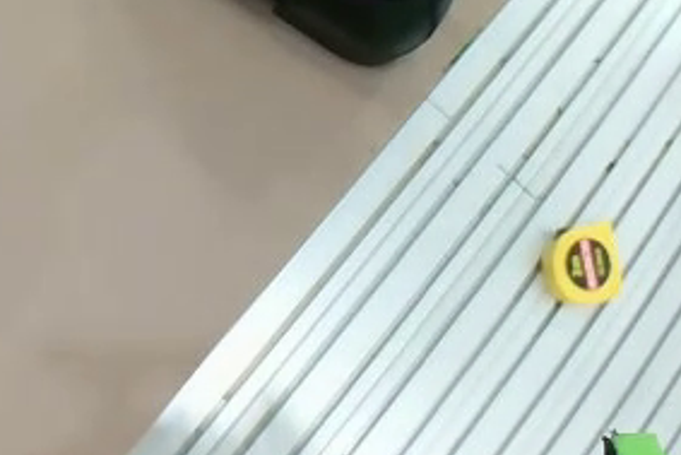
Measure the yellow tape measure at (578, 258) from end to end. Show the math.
Real size ≈ 5.7 cm
Edges: (573, 228), (586, 304)
Size in the image = √((586 - 573)² + (304 - 228)²) = 77 px
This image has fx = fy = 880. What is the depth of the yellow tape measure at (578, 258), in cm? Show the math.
Distance from the camera = focal length · real size / size in the image = 880 · 5.7 / 77 = 65.1 cm
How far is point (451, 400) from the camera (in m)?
0.62
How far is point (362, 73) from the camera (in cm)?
48.3
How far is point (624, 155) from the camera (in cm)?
68.1
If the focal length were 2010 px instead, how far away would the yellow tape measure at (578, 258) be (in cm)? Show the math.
Distance from the camera = focal length · real size / size in the image = 2010 · 5.7 / 77 = 148.8 cm
